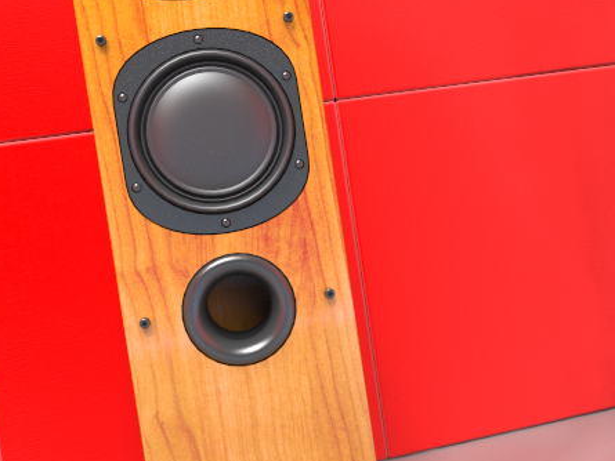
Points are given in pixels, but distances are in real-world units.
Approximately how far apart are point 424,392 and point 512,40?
51 cm

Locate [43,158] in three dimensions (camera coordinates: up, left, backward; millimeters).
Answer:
(92, 331, -1576)

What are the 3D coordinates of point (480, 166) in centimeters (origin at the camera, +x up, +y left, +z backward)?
(9, -24, -172)

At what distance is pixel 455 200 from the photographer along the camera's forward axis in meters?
1.71

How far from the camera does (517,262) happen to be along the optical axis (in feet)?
5.69

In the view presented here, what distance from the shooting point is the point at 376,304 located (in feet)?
5.53

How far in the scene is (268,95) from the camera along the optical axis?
1.10 m

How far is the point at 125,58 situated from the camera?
3.57ft

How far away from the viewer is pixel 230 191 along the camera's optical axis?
3.60 feet

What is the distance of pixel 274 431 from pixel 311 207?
0.20 metres

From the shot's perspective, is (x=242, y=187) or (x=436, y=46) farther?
(x=436, y=46)

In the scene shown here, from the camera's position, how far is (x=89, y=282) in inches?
62.7

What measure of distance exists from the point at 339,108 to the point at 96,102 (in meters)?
0.63

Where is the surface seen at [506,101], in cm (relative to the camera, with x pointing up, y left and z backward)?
(18, -28, -173)

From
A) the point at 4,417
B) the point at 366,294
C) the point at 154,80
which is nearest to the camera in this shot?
the point at 154,80

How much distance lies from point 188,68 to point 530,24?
78 cm

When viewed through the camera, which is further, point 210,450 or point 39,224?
point 39,224

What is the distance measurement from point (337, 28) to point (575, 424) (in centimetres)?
65

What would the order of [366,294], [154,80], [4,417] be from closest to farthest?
[154,80], [4,417], [366,294]

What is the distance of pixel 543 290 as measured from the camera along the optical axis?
174 cm

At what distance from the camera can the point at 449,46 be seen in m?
1.71

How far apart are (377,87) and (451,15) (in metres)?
0.15

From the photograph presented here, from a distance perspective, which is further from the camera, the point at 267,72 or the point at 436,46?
the point at 436,46
